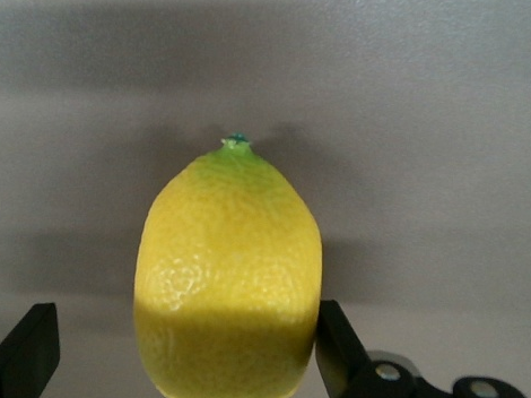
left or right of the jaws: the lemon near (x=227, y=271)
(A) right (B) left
A
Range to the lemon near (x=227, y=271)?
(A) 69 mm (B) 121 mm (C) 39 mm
B
